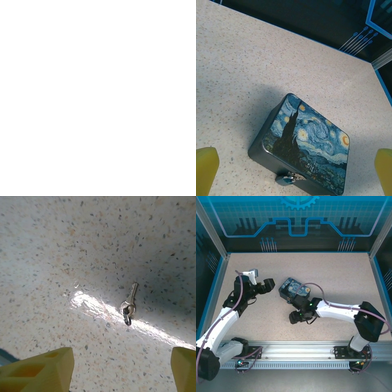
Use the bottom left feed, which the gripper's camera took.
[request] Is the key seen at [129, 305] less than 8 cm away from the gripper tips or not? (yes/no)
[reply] Yes.
